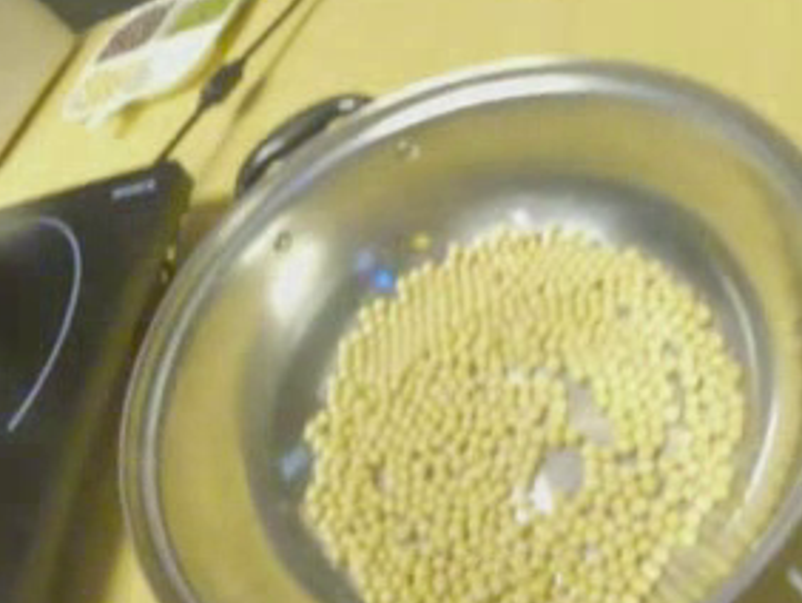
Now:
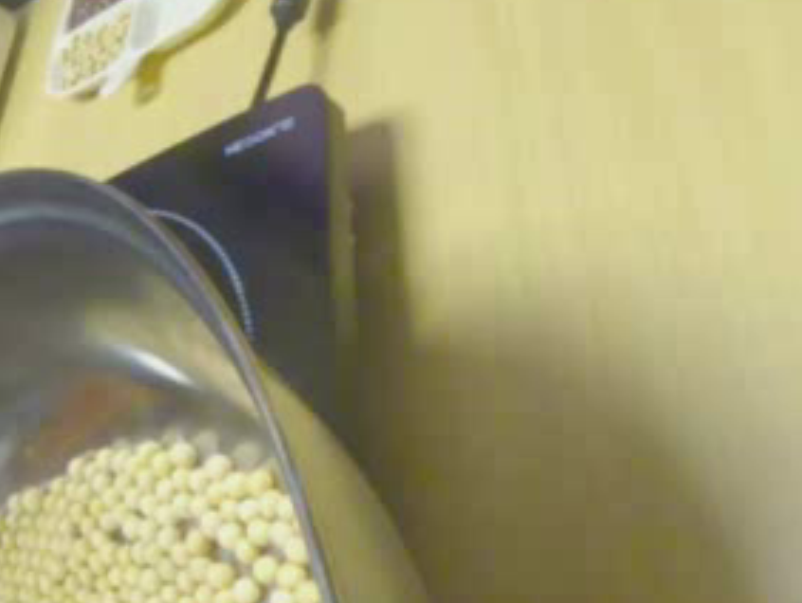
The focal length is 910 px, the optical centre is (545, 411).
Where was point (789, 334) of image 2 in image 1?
[370, 413]
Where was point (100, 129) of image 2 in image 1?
[75, 152]
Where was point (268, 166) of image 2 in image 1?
[118, 217]
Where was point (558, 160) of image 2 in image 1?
hidden
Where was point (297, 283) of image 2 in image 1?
[92, 303]
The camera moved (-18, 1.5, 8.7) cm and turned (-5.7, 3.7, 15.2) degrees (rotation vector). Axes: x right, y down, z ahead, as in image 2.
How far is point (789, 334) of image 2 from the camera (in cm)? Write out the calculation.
Match in image 1: (370, 413)
Lens distortion: too large to triangulate
Depth ≈ 29.0 cm
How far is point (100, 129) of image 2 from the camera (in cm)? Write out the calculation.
Match in image 1: (75, 152)
Lens distortion: too large to triangulate
Depth ≈ 47.9 cm
